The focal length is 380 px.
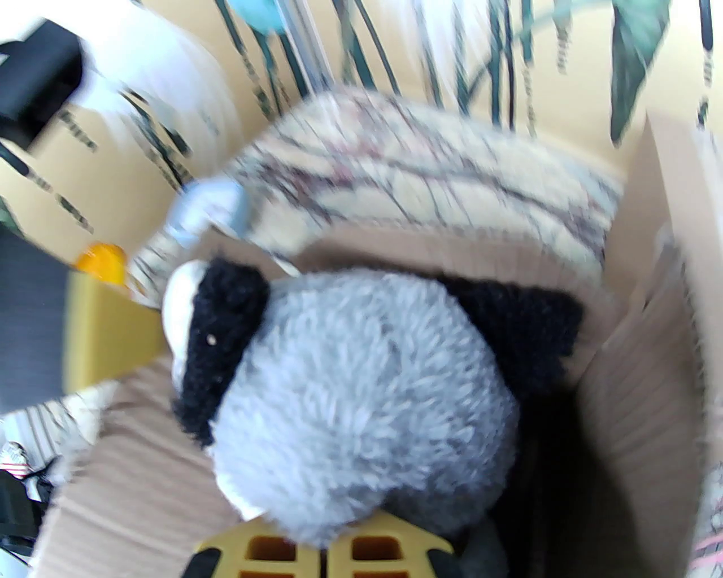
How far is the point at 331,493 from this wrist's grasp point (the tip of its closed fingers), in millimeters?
24

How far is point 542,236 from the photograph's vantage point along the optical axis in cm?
33.9

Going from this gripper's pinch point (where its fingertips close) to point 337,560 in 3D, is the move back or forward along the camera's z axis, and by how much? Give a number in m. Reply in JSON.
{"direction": "back", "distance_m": 0.033}

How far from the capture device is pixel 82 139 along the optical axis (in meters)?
0.408

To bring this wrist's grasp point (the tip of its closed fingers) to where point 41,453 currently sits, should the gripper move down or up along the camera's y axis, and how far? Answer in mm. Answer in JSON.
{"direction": "down", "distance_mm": 181}

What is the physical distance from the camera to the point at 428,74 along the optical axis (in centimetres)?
47.7

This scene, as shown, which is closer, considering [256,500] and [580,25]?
[256,500]

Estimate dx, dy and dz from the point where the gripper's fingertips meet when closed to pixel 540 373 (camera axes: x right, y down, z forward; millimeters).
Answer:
(63, -24, 9)

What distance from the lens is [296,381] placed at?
76 mm

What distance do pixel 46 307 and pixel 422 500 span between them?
110 mm

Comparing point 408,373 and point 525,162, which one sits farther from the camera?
point 525,162

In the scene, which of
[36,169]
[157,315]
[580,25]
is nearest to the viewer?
[157,315]

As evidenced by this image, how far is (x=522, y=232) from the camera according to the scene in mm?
348

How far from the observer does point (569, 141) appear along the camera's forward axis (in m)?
0.387

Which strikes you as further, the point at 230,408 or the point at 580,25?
the point at 580,25

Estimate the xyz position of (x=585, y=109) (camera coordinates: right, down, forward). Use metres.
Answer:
(0.317, -0.223, 0.330)

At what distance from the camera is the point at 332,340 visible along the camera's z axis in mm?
81

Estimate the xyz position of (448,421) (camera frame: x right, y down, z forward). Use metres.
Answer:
(0.028, 0.030, 0.081)

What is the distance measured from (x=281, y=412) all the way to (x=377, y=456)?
22mm

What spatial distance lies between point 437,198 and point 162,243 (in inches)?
14.44

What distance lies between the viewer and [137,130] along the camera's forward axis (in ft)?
1.533

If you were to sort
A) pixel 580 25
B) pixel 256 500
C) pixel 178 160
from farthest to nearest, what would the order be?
pixel 178 160
pixel 580 25
pixel 256 500

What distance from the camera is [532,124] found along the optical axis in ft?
1.356

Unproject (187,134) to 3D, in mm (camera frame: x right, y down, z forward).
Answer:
(-218, -251, 534)

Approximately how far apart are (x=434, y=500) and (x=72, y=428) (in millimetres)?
483

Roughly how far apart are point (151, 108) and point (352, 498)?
1.861 feet

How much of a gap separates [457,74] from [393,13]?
128mm
